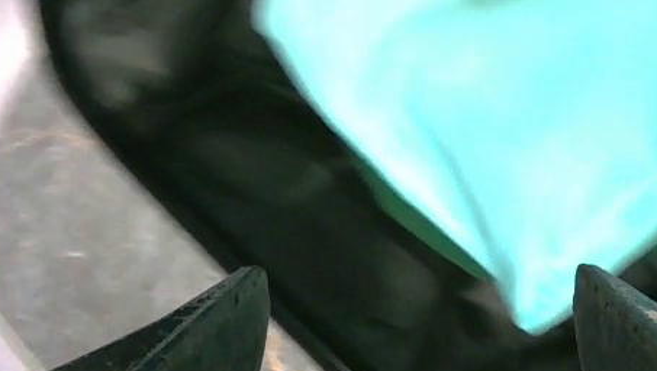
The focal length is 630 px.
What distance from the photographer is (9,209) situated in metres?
0.550

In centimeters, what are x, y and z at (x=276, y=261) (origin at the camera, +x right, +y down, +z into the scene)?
(-2.4, 3.8, 31.7)

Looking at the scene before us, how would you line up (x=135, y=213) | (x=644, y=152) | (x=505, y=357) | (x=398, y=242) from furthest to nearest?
(x=135, y=213) → (x=398, y=242) → (x=505, y=357) → (x=644, y=152)

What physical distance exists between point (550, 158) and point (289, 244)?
0.142 m

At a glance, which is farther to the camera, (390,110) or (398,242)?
(398,242)

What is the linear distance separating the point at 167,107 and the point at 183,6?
62 mm

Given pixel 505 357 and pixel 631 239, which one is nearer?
pixel 631 239

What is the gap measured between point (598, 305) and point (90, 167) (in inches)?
17.65

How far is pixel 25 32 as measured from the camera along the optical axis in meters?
0.519

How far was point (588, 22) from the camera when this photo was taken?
9.86 inches

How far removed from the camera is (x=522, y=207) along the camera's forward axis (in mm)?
258

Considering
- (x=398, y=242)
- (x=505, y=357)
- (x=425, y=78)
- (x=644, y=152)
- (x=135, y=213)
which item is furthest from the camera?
(x=135, y=213)

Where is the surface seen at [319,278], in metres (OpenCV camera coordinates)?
(-0.003, 0.047, 0.320)

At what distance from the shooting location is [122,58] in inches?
13.90

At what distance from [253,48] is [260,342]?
10.73 inches

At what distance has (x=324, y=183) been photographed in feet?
1.191

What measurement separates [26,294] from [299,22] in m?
0.373

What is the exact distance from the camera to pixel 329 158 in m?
0.370

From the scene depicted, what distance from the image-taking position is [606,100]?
24.7 cm

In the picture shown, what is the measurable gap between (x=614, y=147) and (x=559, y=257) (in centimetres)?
5.2

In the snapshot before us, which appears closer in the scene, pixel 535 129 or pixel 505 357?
pixel 535 129

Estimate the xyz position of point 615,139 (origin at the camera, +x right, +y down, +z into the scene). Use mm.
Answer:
(119, -19, 246)

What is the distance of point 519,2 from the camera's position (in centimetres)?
26.3
